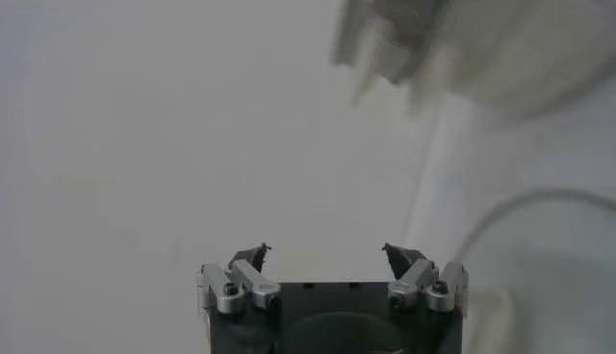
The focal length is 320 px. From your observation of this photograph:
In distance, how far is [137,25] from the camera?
604 mm

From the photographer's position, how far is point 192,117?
61.2 centimetres

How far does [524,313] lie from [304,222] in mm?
409

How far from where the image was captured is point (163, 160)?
61.0 cm

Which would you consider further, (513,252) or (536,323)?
(513,252)

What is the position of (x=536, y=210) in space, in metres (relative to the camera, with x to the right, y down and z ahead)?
(0.208, 0.029, 0.287)

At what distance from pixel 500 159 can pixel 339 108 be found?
1.073ft

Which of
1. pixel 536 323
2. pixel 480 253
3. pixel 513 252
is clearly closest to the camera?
pixel 536 323

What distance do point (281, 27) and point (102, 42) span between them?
34.5 cm

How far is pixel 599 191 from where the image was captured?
0.231 meters

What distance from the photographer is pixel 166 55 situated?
607 mm

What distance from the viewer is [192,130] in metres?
0.612

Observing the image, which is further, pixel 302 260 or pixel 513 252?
pixel 302 260

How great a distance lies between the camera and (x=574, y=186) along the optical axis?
253mm

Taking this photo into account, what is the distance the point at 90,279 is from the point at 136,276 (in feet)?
0.282

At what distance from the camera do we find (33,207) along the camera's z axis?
59.8 centimetres

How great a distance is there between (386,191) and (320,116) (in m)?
0.198

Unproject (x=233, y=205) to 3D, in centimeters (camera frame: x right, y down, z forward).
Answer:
(-14.9, 5.3, 61.8)

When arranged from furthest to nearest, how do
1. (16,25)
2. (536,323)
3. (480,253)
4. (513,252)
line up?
(16,25) > (480,253) > (513,252) > (536,323)

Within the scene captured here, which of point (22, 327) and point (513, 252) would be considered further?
point (22, 327)

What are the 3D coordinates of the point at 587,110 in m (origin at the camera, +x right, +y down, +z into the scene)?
(0.231, -0.057, 0.260)

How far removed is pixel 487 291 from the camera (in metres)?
0.318

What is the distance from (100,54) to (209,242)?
1.372 feet
